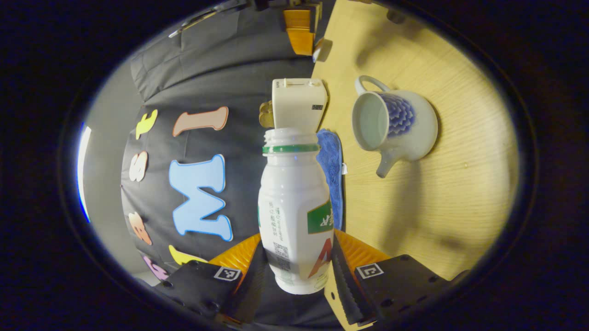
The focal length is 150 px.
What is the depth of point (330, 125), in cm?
43.8
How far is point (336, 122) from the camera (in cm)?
38.8
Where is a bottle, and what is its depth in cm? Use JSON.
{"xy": [295, 213], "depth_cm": 8.1}
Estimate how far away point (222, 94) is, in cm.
64.5
